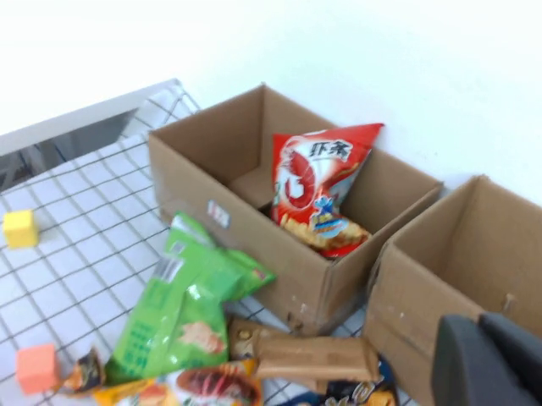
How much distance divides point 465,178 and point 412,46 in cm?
16.4

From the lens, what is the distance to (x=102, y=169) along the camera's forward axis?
2.611 feet

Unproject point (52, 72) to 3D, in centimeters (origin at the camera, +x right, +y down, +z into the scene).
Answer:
(-35.9, -23.5, 85.8)

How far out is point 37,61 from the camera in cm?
84.3

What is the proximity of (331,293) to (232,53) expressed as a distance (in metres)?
0.43

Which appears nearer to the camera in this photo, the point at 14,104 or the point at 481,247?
the point at 481,247

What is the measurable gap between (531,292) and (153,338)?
42.2 cm

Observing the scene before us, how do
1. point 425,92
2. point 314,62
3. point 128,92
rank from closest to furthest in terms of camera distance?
point 425,92
point 314,62
point 128,92

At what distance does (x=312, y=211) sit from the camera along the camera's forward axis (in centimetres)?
59.9

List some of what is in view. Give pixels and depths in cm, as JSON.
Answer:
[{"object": "yellow cube", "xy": [19, 229], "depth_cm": 66.0}, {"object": "orange cube", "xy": [36, 368], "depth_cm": 51.8}]

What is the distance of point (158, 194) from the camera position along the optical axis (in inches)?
26.66

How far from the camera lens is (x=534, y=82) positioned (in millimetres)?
509

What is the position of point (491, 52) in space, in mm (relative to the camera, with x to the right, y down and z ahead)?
(225, -163, 524)

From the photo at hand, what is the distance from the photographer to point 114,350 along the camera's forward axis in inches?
21.75

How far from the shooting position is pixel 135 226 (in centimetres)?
71.9

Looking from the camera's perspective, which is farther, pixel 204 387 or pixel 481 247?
pixel 481 247

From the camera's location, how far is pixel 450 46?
0.55 metres

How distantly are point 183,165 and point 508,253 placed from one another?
385mm
